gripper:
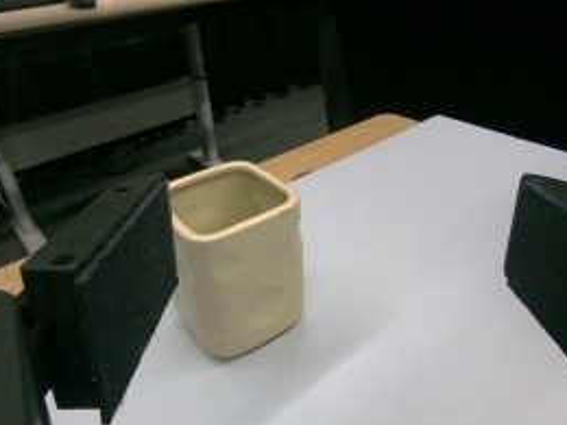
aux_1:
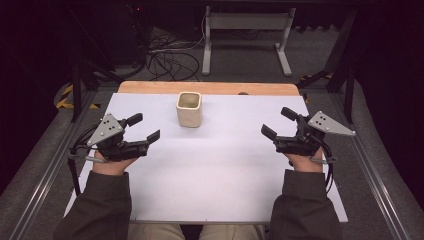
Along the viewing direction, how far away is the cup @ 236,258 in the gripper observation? It's about 284 millimeters away.
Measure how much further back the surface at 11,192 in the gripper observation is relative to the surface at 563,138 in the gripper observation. 619 millimeters.
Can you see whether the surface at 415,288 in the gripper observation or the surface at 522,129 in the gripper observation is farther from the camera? The surface at 522,129 in the gripper observation is further.
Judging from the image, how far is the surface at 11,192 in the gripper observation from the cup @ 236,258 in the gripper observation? Best guess: 1561 millimeters.
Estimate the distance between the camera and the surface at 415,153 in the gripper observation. It's 600 millimeters away.
